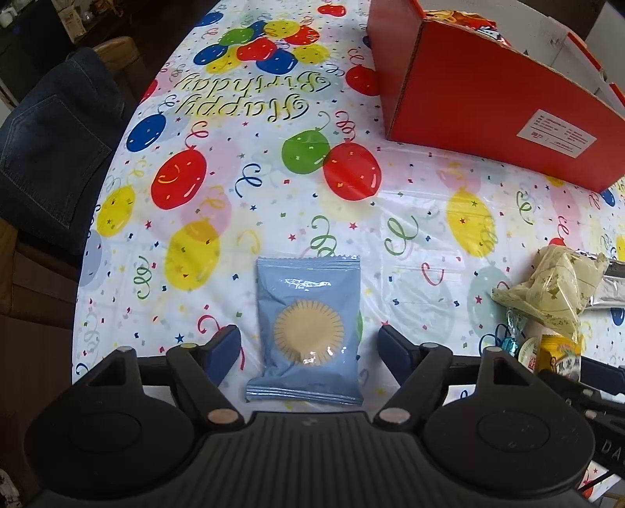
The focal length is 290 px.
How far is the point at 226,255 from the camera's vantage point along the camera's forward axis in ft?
0.584

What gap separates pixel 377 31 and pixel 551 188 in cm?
22.8

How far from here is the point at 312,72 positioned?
0.776 ft

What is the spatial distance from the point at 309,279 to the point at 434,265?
0.081 metres

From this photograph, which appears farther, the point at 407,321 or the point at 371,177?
the point at 371,177

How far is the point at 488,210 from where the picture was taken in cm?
19.0

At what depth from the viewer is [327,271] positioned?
0.173 m

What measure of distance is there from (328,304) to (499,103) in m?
0.177

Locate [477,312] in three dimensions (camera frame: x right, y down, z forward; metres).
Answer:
(0.110, 0.034, 0.166)

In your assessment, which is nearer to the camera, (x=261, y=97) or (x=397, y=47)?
(x=397, y=47)

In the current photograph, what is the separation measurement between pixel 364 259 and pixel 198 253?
10.5 centimetres

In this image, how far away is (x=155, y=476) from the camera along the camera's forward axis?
0.123 feet

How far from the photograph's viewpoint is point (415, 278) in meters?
0.173

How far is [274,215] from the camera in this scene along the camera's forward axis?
187 mm

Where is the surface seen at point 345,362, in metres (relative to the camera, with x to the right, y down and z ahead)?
(0.020, 0.054, 0.149)

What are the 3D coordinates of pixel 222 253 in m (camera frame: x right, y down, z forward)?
(-0.055, -0.005, 0.179)

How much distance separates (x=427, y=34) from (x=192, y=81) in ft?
0.748

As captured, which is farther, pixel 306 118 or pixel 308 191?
pixel 306 118

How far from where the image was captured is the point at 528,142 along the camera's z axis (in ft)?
0.566

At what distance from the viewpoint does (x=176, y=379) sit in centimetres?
7.8

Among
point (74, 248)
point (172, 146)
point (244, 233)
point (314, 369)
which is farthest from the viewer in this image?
point (74, 248)

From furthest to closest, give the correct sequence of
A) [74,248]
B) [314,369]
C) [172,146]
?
1. [74,248]
2. [172,146]
3. [314,369]

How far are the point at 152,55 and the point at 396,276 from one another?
2.535 meters
